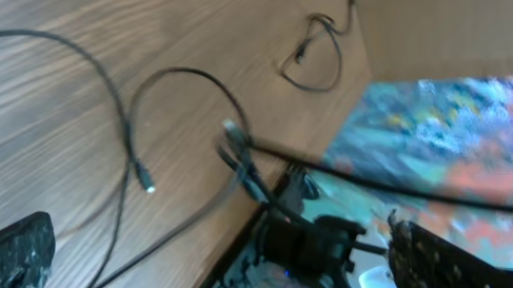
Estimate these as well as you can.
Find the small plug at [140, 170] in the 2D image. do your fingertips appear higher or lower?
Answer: lower
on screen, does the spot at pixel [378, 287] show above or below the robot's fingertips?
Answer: below
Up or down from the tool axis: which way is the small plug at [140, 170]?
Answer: down
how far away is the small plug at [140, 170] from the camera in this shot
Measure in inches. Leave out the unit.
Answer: 15.3
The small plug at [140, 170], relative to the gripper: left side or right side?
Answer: left
